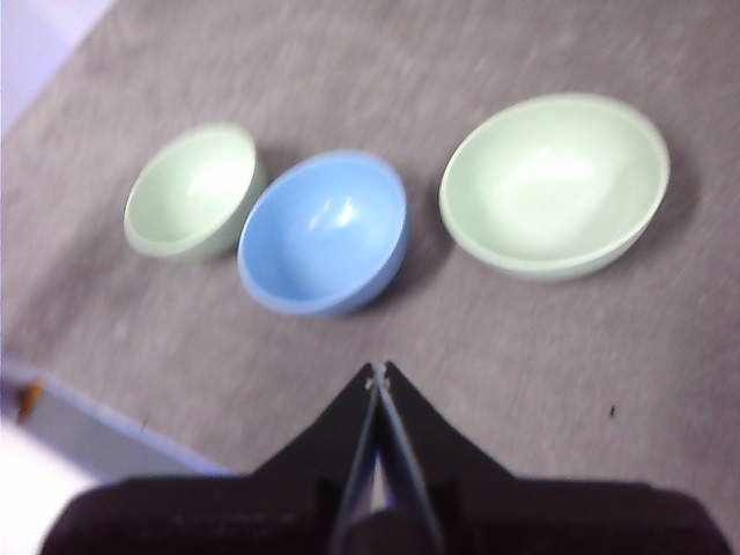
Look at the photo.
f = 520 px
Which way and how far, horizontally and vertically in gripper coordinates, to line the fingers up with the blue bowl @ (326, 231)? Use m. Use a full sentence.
To center the blue bowl @ (326, 231) on the tool axis, the gripper moves 0.044 m to the left and 0.052 m down.
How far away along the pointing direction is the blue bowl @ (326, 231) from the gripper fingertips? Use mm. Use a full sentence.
Ignoring sideways offset, the blue bowl @ (326, 231) is ahead of the fingertips along the approach axis by 309 mm.
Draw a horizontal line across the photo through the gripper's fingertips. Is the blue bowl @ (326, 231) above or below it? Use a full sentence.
The blue bowl @ (326, 231) appears above the gripper's fingertips in the photo.
